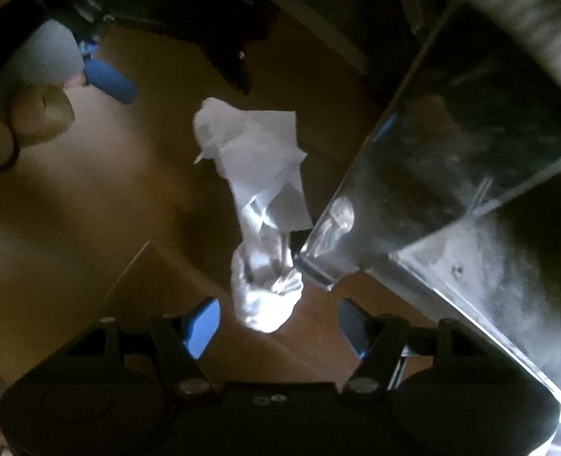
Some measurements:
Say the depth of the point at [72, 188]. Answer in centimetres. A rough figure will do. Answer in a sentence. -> The distance from the camera to the point at [72, 188] is 21 centimetres.
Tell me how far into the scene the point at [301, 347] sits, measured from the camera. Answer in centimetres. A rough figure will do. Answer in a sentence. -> From where the picture was taken, the point at [301, 347] is about 19 centimetres away.
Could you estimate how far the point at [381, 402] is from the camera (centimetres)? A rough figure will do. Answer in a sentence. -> The z-distance from the camera to the point at [381, 402] is 5 centimetres.
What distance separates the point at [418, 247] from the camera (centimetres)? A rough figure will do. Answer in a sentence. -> In this image, the depth of the point at [418, 247] is roughly 10 centimetres.
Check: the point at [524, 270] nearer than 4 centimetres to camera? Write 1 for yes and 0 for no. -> 0
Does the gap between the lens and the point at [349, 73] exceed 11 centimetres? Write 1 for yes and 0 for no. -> 1
